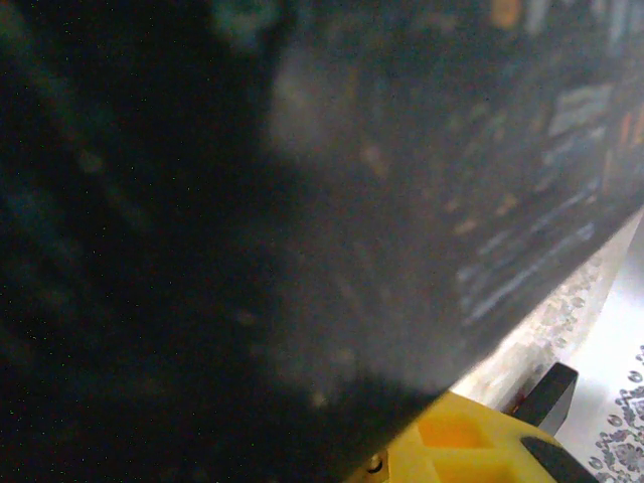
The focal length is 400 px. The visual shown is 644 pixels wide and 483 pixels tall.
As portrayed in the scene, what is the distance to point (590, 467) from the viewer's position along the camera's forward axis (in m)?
0.487

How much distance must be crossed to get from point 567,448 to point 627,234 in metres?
0.291

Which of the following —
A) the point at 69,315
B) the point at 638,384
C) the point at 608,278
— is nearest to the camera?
the point at 69,315

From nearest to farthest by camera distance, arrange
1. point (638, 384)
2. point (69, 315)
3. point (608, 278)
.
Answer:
point (69, 315)
point (608, 278)
point (638, 384)

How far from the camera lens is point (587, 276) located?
0.358 metres

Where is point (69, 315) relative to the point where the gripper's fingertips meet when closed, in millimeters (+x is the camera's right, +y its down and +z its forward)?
(-26, -27, -53)

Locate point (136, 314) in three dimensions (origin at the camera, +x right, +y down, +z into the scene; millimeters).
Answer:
(-20, 8, 43)

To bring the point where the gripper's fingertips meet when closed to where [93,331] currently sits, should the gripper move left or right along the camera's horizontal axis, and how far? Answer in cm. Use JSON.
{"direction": "left", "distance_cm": 2.5}

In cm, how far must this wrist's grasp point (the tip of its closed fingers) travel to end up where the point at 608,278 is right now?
44.3

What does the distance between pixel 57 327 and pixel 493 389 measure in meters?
0.316

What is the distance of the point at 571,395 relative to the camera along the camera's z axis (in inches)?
13.68

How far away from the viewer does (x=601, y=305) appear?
430 millimetres

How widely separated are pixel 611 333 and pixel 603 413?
0.099 meters

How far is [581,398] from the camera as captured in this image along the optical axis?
504mm

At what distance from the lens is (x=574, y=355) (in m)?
0.423

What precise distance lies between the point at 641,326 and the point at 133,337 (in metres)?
0.601

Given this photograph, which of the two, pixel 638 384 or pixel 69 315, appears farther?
pixel 638 384

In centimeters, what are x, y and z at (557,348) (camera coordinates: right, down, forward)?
(23.1, 9.9, 37.3)

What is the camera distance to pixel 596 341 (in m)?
0.501

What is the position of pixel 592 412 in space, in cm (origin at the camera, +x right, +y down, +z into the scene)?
(34.9, 21.1, 49.3)

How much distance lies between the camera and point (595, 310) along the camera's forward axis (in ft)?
1.378

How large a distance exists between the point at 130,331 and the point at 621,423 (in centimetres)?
61.5

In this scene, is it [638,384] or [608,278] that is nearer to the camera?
[608,278]

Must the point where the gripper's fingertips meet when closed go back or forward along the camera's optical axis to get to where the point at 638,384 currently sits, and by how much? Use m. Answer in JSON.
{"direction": "forward", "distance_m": 0.372}

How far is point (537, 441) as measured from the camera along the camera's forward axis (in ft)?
0.200

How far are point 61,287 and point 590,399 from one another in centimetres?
62.1
